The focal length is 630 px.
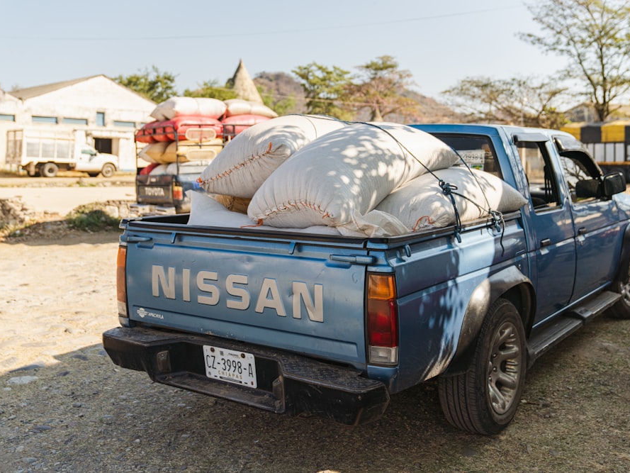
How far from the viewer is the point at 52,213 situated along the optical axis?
13085mm

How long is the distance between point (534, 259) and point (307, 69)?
2132 inches

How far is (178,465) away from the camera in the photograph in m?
3.18

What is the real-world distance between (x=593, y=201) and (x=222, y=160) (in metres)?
2.92

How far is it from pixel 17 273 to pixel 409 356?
23.7 ft

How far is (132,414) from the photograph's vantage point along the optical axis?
3832 mm

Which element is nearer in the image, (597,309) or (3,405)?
(3,405)

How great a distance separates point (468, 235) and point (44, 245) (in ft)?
31.5

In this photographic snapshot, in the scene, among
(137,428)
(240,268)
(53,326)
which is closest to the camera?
(240,268)

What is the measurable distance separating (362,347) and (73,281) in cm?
602

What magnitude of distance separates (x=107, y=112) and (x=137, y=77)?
67.2 feet

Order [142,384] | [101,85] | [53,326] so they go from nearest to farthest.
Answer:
[142,384] → [53,326] → [101,85]

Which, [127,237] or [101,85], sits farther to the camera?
[101,85]

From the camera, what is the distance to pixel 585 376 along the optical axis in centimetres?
430

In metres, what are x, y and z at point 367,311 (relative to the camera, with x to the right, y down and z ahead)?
(0.22, 0.32, 2.64)

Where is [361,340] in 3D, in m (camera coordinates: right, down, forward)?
(0.20, 0.44, 2.68)

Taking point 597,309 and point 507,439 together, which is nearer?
point 507,439

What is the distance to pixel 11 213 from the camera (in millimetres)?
12701

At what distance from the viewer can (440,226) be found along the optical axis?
10.3ft

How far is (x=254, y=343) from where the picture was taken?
303 cm

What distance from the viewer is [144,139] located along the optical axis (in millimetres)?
12166

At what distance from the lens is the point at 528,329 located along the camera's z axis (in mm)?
3873

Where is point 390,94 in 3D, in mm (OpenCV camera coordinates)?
(6247, -11785, 52260)
